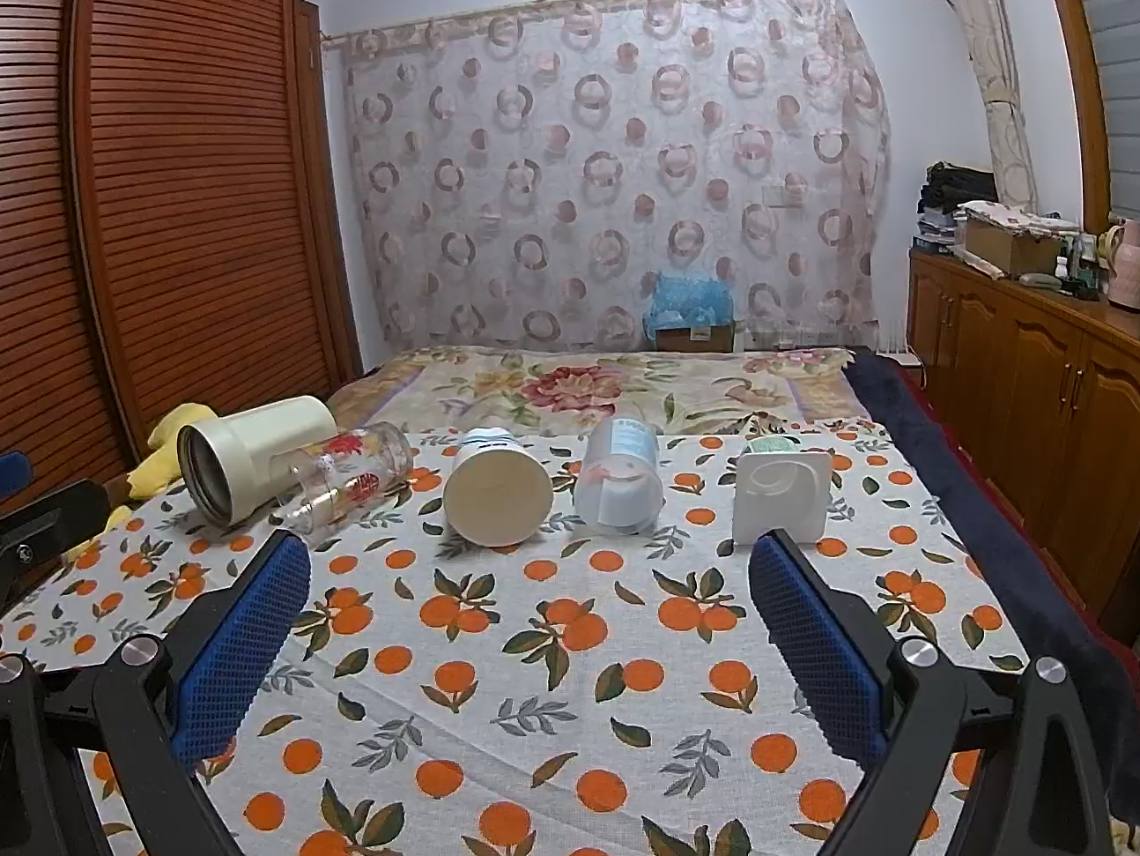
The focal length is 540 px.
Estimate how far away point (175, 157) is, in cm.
89.7
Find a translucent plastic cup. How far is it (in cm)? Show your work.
Position in the image: (621, 475)
Opposite edges: (580, 467), (660, 480)
Size in pixels = √((660 - 580)² + (480 - 467)²) = 81 px
Actual size ≈ 5.4 cm
Depth = focal length · actual size / size in pixels = 540 · 5.4 / 81 = 36.0 cm
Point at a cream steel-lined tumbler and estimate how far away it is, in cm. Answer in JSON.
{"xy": [251, 462], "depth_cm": 38.7}
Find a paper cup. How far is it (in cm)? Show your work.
Position in the image: (498, 493)
Opposite edges: (450, 472), (550, 509)
Size in pixels = √((550 - 450)² + (509 - 472)²) = 107 px
Actual size ≈ 7.0 cm
Depth = focal length · actual size / size in pixels = 540 · 7.0 / 107 = 35.3 cm
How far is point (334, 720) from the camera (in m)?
0.218
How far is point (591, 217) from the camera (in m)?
2.155
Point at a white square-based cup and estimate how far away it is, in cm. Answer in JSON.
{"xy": [780, 493], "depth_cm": 31.0}
